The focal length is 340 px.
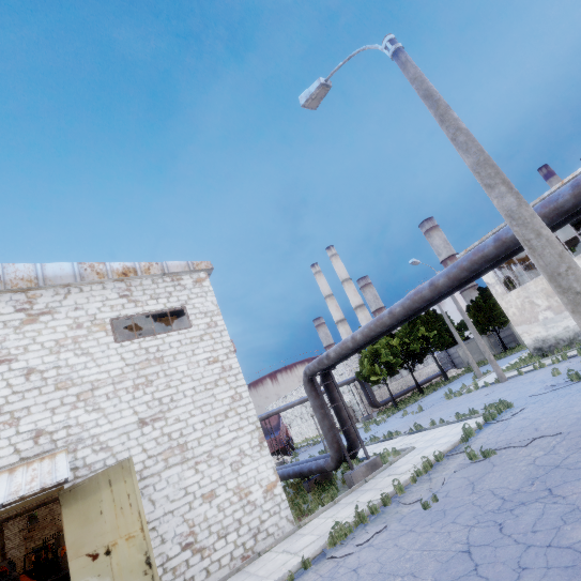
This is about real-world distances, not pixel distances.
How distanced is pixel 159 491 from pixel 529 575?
10380 mm

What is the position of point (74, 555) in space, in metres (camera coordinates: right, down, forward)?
(-5.83, 7.21, 9.74)

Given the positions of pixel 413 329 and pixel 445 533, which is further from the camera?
pixel 413 329

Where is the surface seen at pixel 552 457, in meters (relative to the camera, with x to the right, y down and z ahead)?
(6.56, 4.18, 8.21)

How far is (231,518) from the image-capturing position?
11884 mm

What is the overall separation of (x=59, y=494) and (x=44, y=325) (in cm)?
542

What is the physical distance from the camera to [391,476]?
13209 millimetres

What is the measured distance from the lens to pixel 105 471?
996cm

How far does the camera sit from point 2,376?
36.8 feet

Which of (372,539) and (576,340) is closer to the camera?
(372,539)

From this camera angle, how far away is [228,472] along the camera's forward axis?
1254 cm

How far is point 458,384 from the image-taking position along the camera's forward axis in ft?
113

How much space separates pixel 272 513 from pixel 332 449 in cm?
368

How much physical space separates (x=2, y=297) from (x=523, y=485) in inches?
643

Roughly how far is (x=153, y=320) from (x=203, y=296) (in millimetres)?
4333

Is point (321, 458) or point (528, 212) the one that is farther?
point (321, 458)

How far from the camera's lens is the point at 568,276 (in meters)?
4.52

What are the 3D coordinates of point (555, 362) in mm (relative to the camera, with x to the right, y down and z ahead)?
(16615, 4501, 20465)

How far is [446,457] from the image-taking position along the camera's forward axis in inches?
483

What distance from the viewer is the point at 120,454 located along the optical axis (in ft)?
37.7

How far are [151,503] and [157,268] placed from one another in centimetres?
867

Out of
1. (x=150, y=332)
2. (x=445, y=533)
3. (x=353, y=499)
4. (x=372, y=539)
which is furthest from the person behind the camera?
(x=150, y=332)

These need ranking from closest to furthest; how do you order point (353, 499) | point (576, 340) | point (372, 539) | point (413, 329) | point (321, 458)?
point (372, 539)
point (353, 499)
point (321, 458)
point (576, 340)
point (413, 329)
